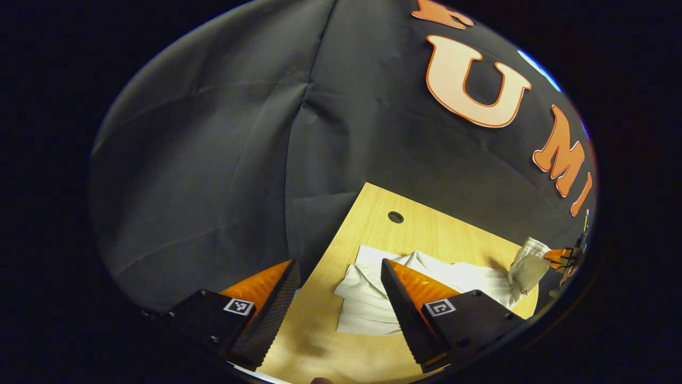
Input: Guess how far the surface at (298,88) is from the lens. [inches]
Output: 5.3
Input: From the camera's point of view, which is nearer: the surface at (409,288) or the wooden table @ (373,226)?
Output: surface at (409,288)
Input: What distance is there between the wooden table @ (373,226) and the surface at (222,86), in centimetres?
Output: 22.6
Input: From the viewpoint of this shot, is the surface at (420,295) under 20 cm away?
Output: yep
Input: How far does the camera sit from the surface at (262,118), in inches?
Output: 5.2
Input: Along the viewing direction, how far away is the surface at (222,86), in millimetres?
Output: 88
